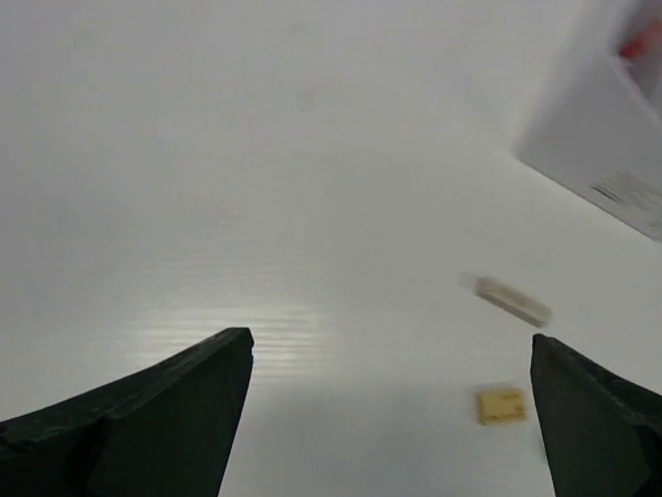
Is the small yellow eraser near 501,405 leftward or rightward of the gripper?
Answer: right
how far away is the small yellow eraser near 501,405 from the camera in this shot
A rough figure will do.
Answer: approx. 35cm
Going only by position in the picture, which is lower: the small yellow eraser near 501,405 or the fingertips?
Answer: the small yellow eraser near 501,405
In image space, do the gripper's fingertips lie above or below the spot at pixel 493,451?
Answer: above
